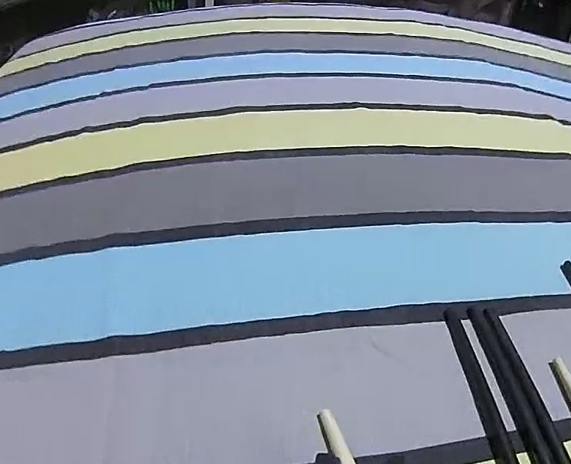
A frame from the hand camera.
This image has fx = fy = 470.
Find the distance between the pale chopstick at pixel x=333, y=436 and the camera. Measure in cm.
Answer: 12.2 cm
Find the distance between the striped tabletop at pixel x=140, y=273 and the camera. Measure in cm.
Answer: 17.3 cm
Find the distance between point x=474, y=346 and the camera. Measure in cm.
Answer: 14.7 cm
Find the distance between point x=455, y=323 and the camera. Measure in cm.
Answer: 15.4 cm
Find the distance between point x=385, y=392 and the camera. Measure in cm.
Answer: 13.5 cm
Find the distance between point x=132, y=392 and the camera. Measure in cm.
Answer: 13.6 cm
